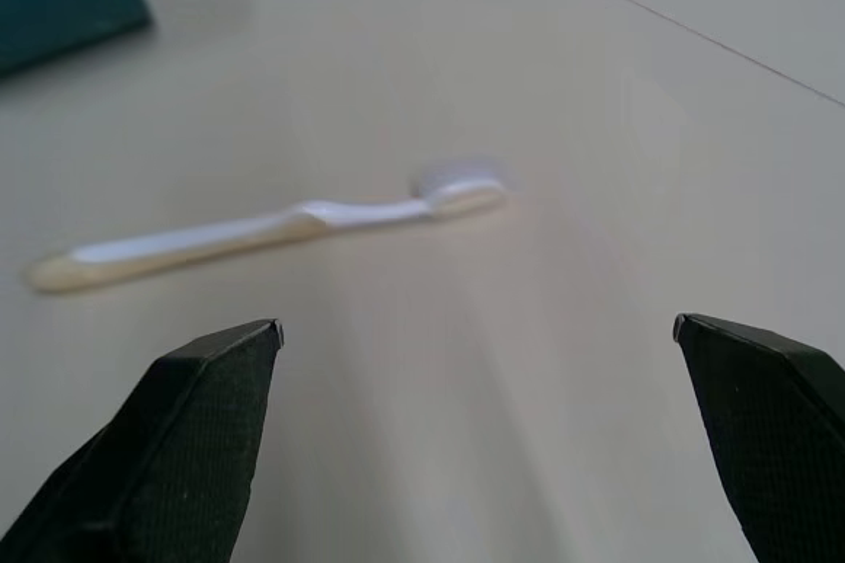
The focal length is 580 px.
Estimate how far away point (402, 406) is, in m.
0.172
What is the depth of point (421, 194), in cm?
20.7
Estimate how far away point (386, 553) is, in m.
0.149
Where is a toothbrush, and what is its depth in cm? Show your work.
Pixel: (277, 234)
Opposite edges: (31, 285), (501, 179)
Apparent span = sqrt((501 - 31)^2 + (285 - 179)^2) = 482 px
Physical span: about 16.2 cm
Distance = focal length * physical span / apparent span = 580 * 16.2 / 482 = 19.5 cm
